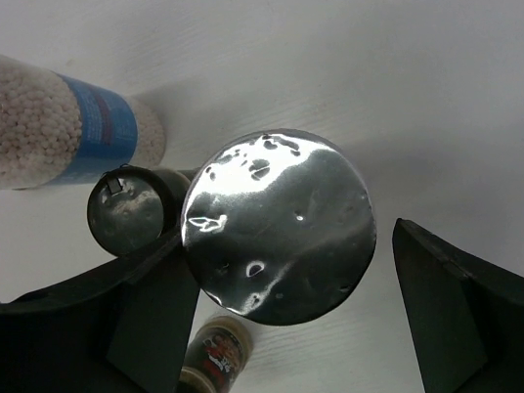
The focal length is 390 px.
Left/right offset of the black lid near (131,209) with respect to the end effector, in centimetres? I'd say 7.0 centimetres to the left.
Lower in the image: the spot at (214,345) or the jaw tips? The spot at (214,345) is lower in the image.
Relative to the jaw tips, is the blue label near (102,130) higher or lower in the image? In the image, the blue label near (102,130) appears higher than the jaw tips.
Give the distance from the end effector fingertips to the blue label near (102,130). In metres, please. Something like 0.122 metres.
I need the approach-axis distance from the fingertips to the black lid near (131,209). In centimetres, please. Something like 1.2 centimetres.
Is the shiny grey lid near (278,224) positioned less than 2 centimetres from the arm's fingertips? No.
